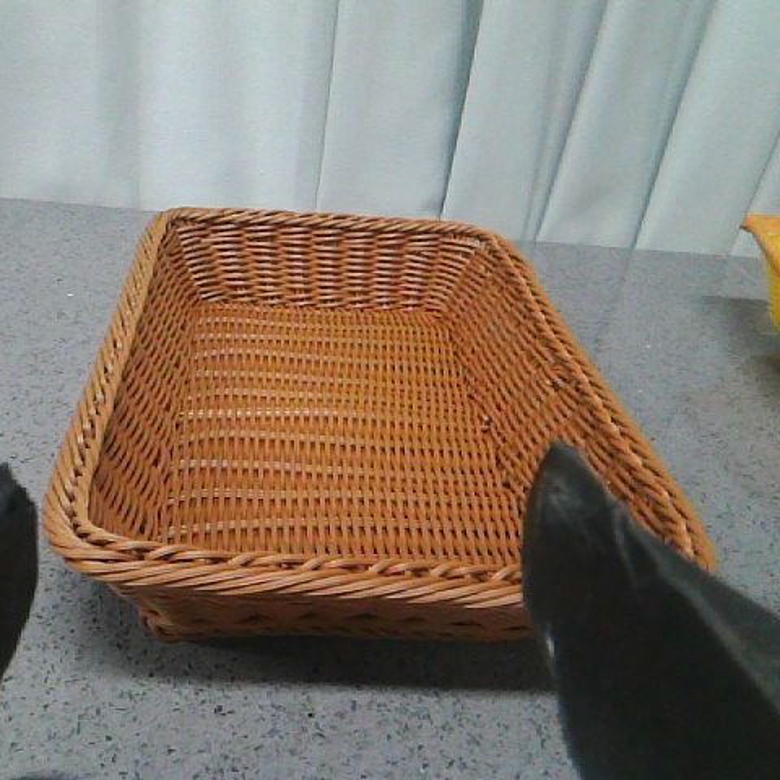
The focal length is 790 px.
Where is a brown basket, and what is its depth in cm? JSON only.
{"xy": [325, 402], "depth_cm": 44.9}
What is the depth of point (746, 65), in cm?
66.2
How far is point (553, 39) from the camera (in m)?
0.65
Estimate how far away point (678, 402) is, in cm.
51.0
